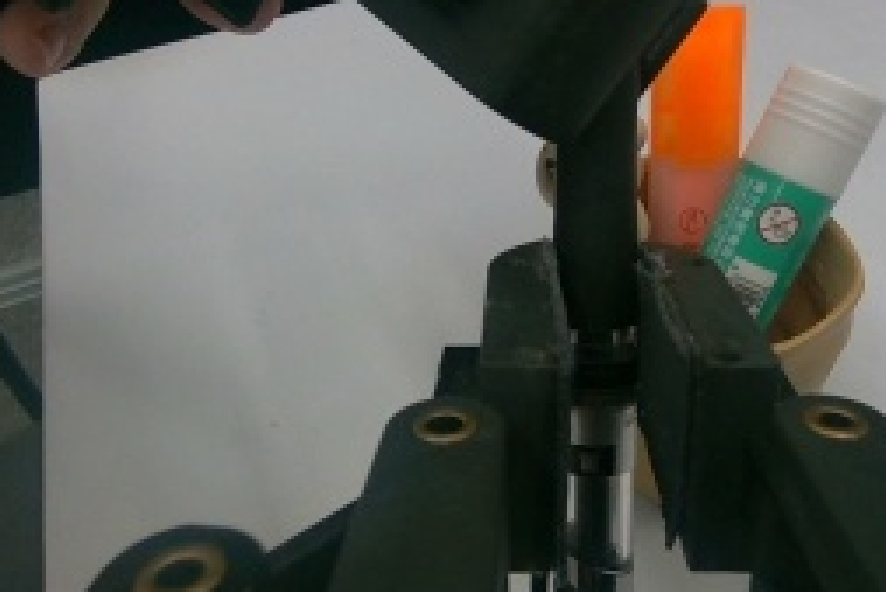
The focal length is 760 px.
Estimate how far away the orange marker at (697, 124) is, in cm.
19.9
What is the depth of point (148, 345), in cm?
28.2
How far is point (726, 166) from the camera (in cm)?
20.3
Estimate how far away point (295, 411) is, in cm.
25.6
